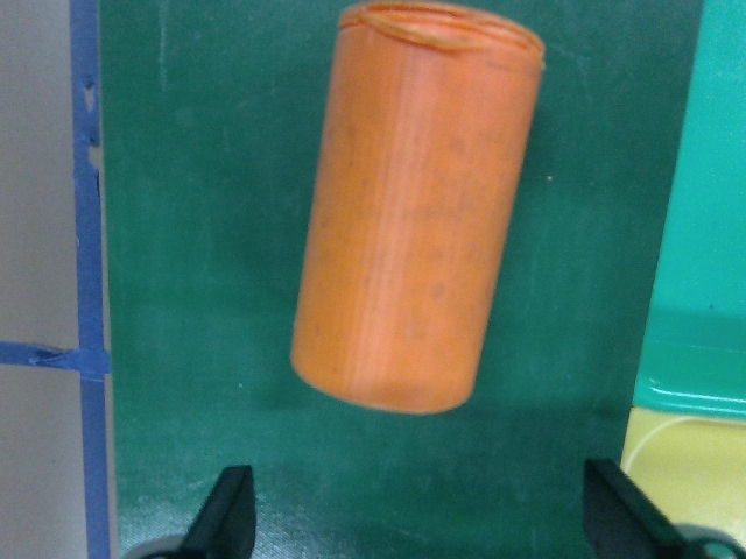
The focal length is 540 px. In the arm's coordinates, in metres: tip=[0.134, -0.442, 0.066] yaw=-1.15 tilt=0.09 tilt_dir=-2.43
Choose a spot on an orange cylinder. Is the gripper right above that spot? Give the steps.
Orange cylinder: pixel (413, 221)
Spot straight below the gripper: (415, 474)
Offset right in the image ≈ -0.003 m
Offset up in the image ≈ 0.078 m
Image right, in the arm's axes = (cos(yaw), sin(yaw)) = (cos(-1.15), sin(-1.15)) = (0.408, -0.913)
Image up, in the arm's axes = (-sin(yaw), cos(yaw)) = (0.913, 0.408)
Move = offset right × image right + offset up × image up = -0.003 × (0.408, -0.913) + 0.078 × (0.913, 0.408) = (0.070, 0.035) m
New position = tip + move = (0.134, -0.442) + (0.070, 0.035) = (0.204, -0.407) m
Length of the move = √(0.070² + 0.035²) = 0.078 m
Lined up (within 0.02 m)? 0.078 ≥ 0.02, so no
